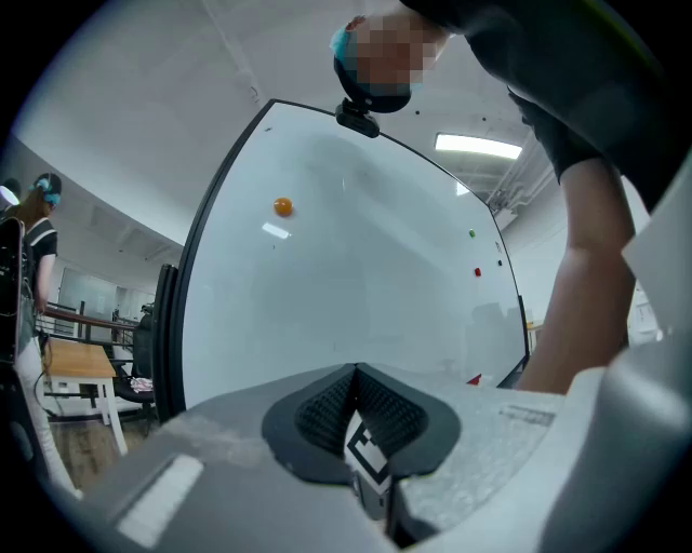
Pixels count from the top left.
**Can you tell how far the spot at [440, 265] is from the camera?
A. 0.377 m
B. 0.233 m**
A

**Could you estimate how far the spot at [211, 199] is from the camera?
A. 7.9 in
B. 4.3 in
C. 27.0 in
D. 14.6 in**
A

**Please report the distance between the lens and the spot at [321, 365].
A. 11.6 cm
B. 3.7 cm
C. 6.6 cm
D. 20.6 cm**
D

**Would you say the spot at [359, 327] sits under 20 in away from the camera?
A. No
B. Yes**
B

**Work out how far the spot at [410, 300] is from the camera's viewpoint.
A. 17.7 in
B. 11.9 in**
B

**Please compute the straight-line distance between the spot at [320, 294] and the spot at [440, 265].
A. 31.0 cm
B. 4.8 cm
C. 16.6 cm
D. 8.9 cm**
A

